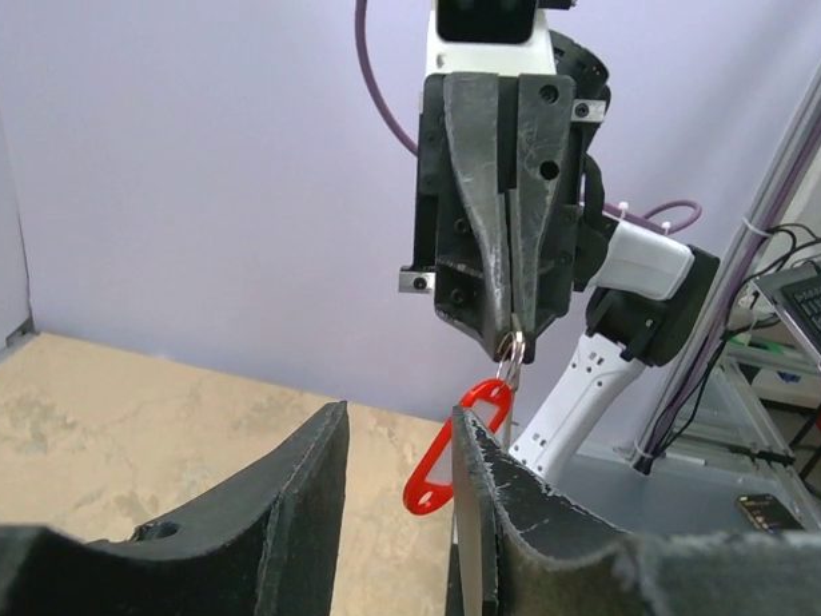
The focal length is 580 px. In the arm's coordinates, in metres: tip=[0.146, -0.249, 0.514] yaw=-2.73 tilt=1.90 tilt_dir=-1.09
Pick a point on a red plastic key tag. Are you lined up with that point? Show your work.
Red plastic key tag: pixel (489, 397)
Going straight down, the gripper lands: below the picture
Offset right in the picture ~ 0.027 m
Offset up in the picture ~ 0.023 m
Picture right, in the arm's axes = (cos(yaw), sin(yaw)) = (cos(-2.73), sin(-2.73)) = (-0.916, -0.400)
Picture up, in the arm's axes = (-sin(yaw), cos(yaw)) = (0.400, -0.916)
Move = offset right * picture right + offset up * picture up = 0.027 * (-0.916, -0.400) + 0.023 * (0.400, -0.916) = (-0.016, -0.032) m
New position = tip + move = (0.146, -0.249) + (-0.016, -0.032) = (0.130, -0.281) m
Length of the move = sqrt((-0.016)**2 + (-0.032)**2) = 0.036 m
Lined up (within 0.02 m)? 0.036 >= 0.02, so no
